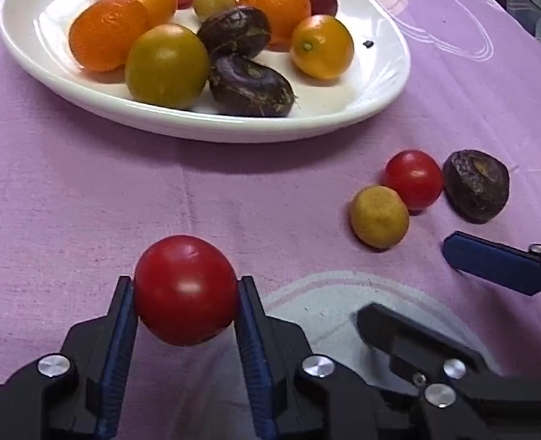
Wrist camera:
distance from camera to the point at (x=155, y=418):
0.119 metres
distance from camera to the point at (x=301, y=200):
0.185 metres
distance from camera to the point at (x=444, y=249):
0.190 metres
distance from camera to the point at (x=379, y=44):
0.253 metres
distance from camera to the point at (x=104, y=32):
0.161 metres
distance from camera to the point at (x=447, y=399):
0.073 metres
